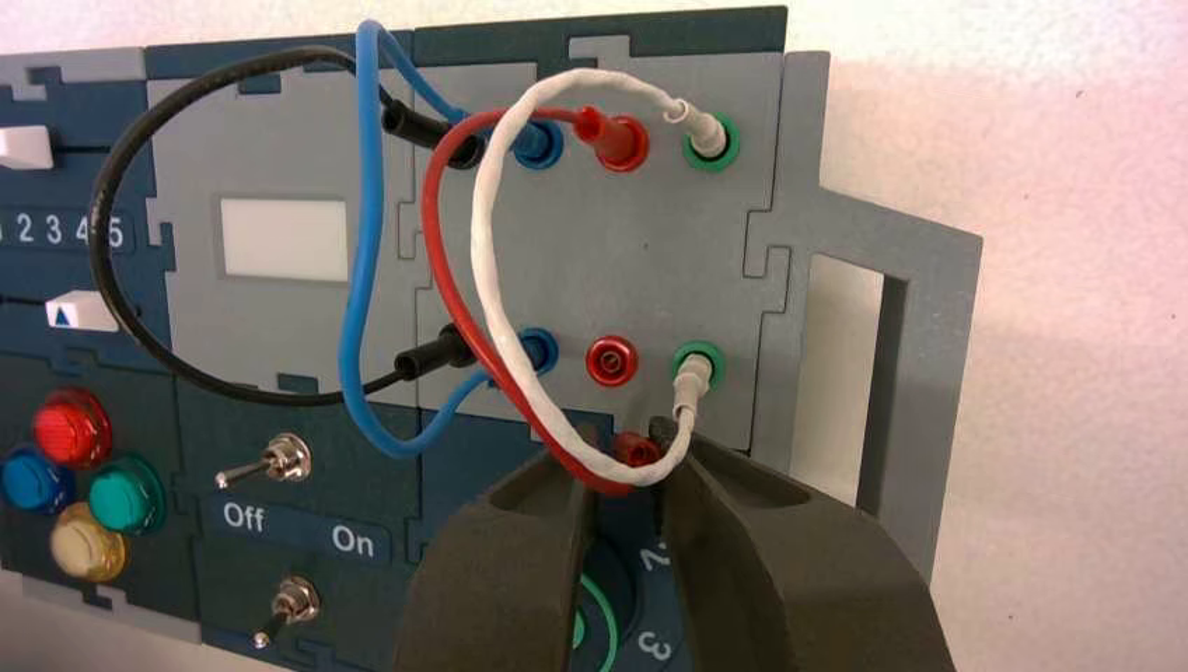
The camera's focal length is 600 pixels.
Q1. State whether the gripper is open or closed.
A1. The gripper is partly open, with a gap between its fingers.

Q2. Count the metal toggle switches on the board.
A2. Two toggle switches

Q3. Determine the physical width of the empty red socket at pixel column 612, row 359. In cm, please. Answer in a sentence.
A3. I'd say 1.4 cm.

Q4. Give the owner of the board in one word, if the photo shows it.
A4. Unknown

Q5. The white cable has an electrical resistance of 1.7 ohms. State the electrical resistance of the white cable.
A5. 1.7 ohms

